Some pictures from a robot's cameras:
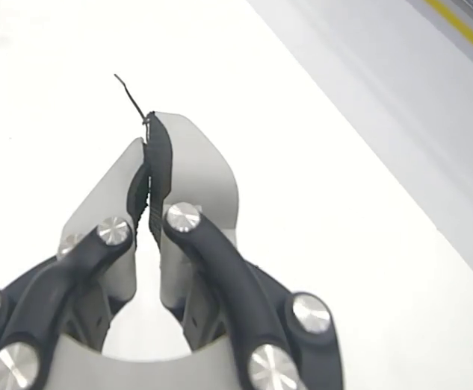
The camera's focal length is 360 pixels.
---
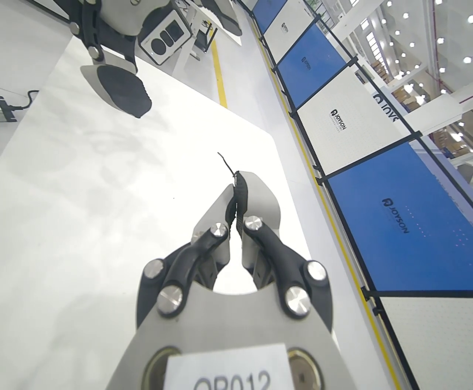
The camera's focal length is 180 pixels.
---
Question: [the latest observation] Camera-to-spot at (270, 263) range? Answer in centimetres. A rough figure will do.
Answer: About 7 cm

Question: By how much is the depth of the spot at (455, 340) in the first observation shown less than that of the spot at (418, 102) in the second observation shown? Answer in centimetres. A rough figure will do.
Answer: 330 cm

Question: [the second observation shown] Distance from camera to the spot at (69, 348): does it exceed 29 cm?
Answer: Nope

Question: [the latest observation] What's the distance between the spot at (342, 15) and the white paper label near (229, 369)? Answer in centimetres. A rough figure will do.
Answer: About 578 cm

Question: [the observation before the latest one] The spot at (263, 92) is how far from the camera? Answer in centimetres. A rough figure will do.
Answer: About 44 cm

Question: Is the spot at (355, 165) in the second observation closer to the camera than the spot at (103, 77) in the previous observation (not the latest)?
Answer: Nope

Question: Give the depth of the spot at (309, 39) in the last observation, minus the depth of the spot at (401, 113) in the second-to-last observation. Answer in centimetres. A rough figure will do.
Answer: 140 cm

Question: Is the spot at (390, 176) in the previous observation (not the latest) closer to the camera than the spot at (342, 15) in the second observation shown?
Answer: Yep

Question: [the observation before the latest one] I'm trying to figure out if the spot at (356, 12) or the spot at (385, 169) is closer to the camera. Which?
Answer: The spot at (385, 169)

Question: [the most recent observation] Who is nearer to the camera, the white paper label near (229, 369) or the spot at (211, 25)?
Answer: The white paper label near (229, 369)

